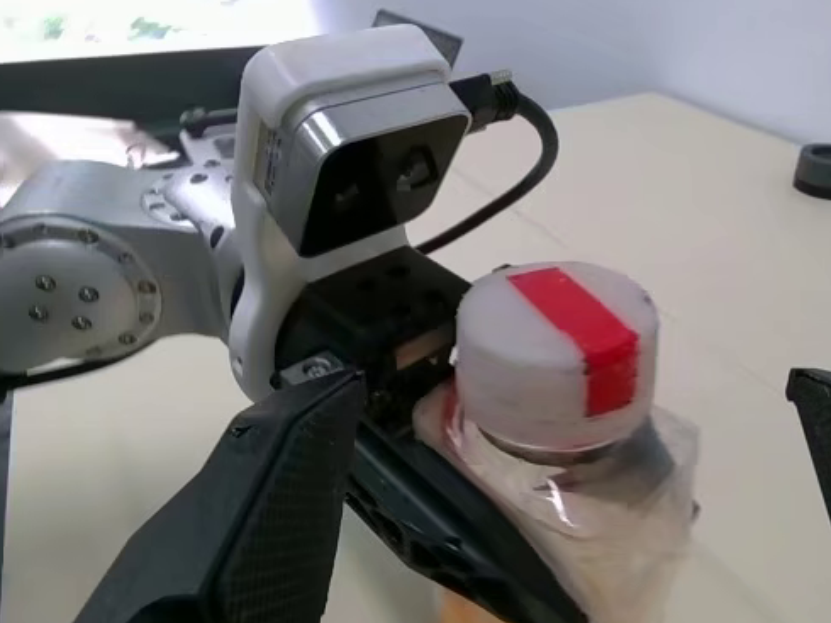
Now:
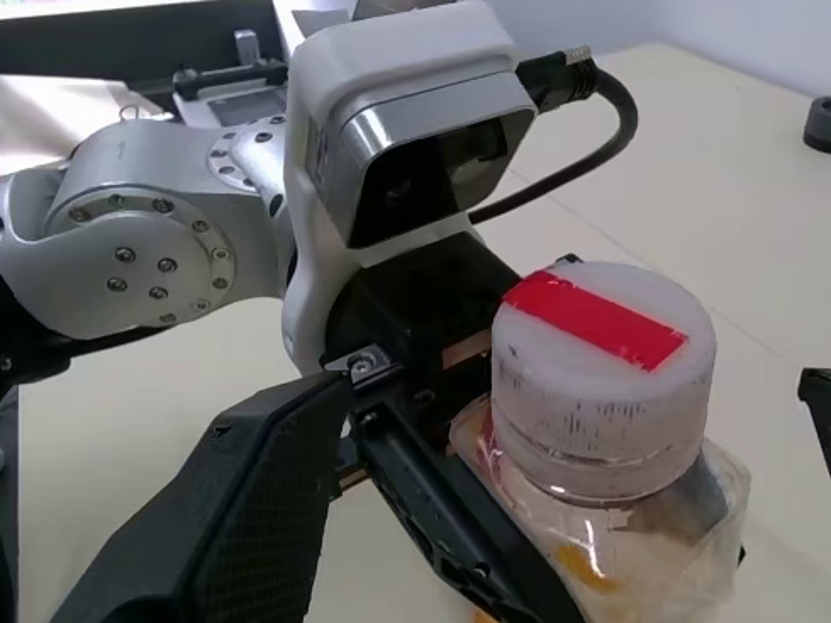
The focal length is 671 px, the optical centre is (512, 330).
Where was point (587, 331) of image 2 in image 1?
moved
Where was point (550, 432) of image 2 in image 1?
moved
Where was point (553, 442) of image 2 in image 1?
moved
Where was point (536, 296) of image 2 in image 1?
moved
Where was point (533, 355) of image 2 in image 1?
moved
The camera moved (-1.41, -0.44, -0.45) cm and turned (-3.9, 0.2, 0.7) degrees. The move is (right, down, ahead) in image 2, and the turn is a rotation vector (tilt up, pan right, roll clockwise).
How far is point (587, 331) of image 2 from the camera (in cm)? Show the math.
Match in image 1: it moved, so can't triangulate
Depth by eye ≈ 11.5 cm
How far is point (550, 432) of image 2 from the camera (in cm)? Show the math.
Match in image 1: it moved, so can't triangulate
Depth by eye ≈ 11.2 cm
